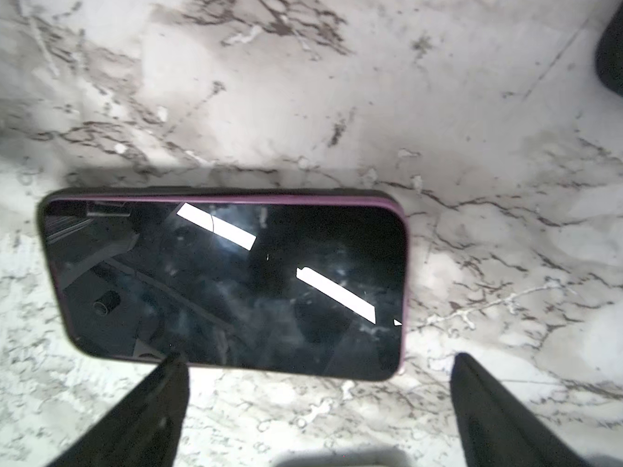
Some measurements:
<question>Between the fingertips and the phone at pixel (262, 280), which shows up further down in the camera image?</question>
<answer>The fingertips are further down in the camera image.</answer>
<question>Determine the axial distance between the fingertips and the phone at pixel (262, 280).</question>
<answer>Close to 3.6 cm.</answer>
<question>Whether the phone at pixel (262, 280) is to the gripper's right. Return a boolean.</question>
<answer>false</answer>
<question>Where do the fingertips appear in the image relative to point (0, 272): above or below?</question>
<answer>The fingertips appear below point (0, 272) in the image.</answer>
